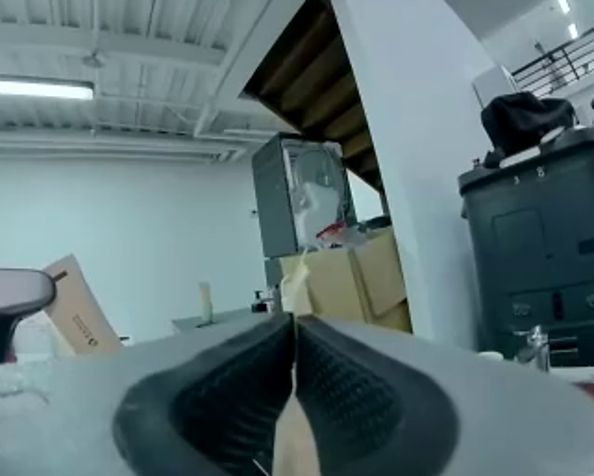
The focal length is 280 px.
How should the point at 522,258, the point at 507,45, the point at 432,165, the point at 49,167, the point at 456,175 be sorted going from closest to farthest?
the point at 522,258
the point at 432,165
the point at 456,175
the point at 49,167
the point at 507,45

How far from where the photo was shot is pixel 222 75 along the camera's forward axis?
1972 millimetres

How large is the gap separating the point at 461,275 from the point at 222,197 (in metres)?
2.981

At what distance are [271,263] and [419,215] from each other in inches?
50.86

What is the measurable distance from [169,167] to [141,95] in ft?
3.278

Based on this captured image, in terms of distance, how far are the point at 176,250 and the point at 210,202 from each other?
0.728 meters

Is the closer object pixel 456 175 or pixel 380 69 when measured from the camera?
pixel 380 69

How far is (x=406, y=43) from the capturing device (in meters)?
1.305

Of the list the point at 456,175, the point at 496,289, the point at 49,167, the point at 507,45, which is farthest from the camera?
the point at 507,45

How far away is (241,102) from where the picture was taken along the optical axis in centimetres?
243.1

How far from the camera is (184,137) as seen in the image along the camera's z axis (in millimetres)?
2972

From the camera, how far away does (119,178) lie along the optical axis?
2.830 metres

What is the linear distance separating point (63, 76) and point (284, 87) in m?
2.075

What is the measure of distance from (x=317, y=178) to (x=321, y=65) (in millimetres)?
965

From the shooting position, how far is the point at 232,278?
3.410m

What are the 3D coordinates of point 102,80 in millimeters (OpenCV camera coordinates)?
(-1812, -1359, 1983)

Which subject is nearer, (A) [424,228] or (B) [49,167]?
(A) [424,228]

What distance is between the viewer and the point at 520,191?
733mm

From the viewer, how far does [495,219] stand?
0.819m

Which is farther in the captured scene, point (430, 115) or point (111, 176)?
point (111, 176)

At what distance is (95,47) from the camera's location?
1292 mm

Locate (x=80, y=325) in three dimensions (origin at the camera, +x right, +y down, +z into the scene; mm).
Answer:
(-158, 72, 180)

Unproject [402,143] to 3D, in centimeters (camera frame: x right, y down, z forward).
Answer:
(43.4, -37.2, 105.5)
